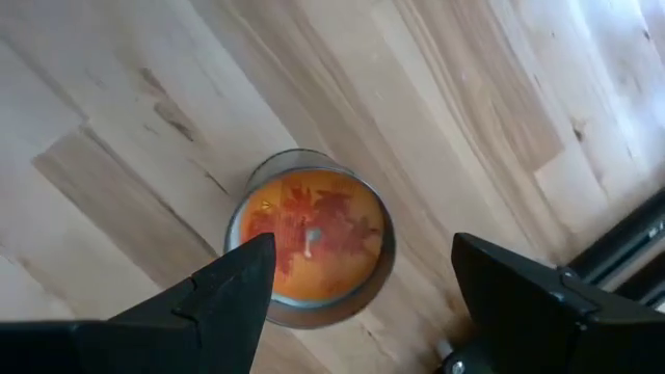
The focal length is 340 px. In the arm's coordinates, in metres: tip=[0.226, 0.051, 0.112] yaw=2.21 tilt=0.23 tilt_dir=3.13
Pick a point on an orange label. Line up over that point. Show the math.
Orange label: pixel (315, 207)
Going straight down, the gripper lands at: (346, 206)
Error right in the image ≈ -0.014 m
Error up in the image ≈ -0.001 m
Image right, in the arm's axes = (cos(yaw), sin(yaw)) = (cos(2.21), sin(2.21)) = (-0.597, 0.803)
Image up, in the arm's axes = (-sin(yaw), cos(yaw)) = (-0.803, -0.597)
Move = error right × image right + error up × image up = -0.014 × (-0.597, 0.803) + (-0.001) × (-0.803, -0.597) = (0.009, -0.011) m
Goal = tip + move = (0.226, 0.051) + (0.009, -0.011) = (0.235, 0.040) m
Distance to move = √(0.009² + (-0.011)²) = 0.014 m
Lined up to begin with (within 0.02 m)? 0.014 < 0.02, so yes
